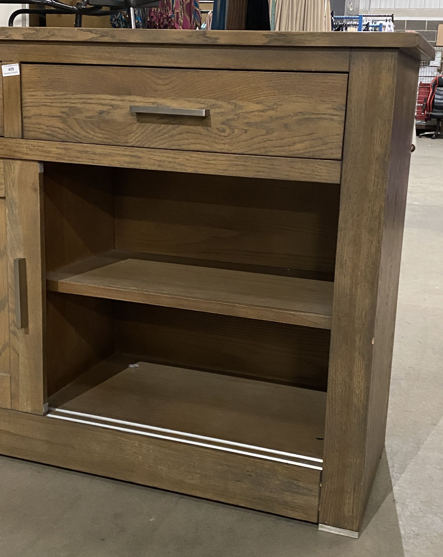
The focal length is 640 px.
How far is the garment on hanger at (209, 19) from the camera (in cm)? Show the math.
Edge pixels: (210, 10), (207, 30)
Actual size ≈ 4.5 cm
Apparent size = √((210 - 207)² + (30 - 10)²) = 20 px
Distance from the camera = focal length × actual size / apparent size = 640 × 4.5 / 20 = 144.0 cm
